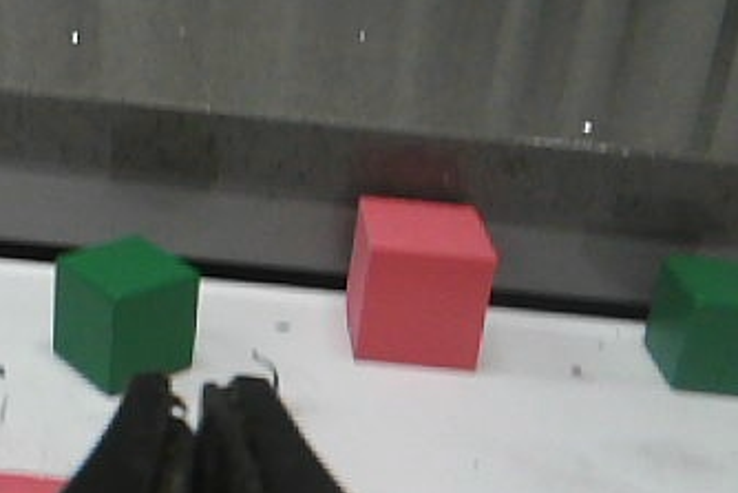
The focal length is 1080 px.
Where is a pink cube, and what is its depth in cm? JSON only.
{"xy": [423, 255], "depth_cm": 50.3}
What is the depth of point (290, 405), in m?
0.486
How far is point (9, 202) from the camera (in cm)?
59.1
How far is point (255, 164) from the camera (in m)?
0.572
